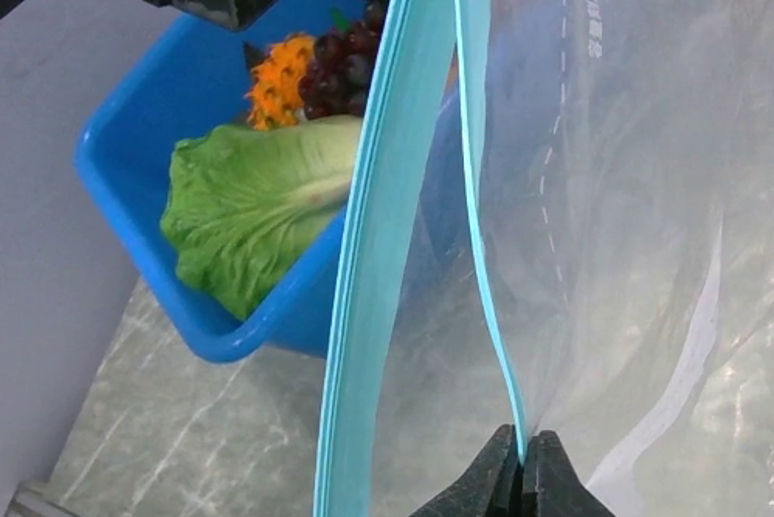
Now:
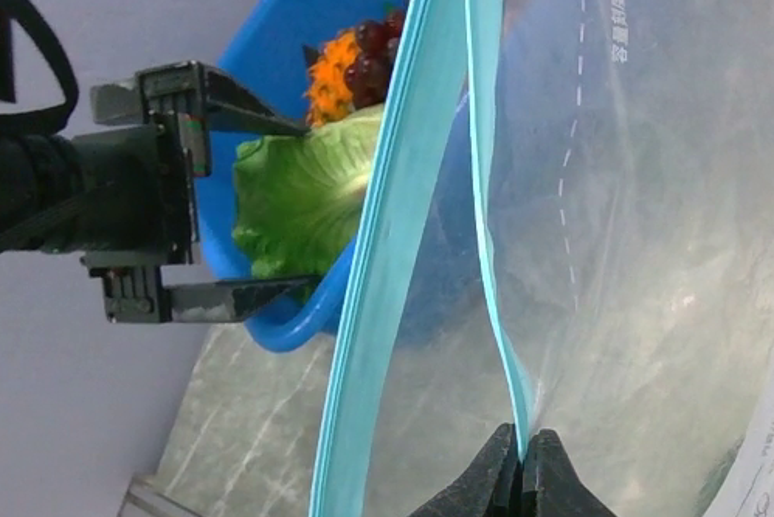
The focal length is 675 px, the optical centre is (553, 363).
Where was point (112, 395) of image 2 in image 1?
[2, 394]
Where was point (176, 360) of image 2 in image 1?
[77, 359]
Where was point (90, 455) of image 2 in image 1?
out of view
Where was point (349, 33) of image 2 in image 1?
[300, 38]
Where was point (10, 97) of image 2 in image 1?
moved
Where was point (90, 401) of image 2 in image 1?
out of view
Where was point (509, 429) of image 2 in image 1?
on the gripper
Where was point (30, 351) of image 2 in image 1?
out of view
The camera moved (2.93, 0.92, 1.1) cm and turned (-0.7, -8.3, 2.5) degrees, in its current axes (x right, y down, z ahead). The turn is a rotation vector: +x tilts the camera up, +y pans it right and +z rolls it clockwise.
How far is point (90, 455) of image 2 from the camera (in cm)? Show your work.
Match in image 1: out of view, so can't triangulate
Estimated depth ≈ 64.9 cm
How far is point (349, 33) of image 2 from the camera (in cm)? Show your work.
Match in image 1: (300, 38)
Lens distortion: small
Without the rotation = (300, 38) rotated by (0.7, 8.3, -2.5) degrees = (392, 51)
Disparity in x = 392 − 349 = 43 px
Pixels from centre = 392 − 553 = -161 px
Depth = (focal length × move right − pixels from centre × move ahead) / disparity = (675 × 2.93 − (-161) × 1.1) / 43 = (1977.75 − (-177.1)) / 43 = 2154.85 / 43 = 50.1 cm
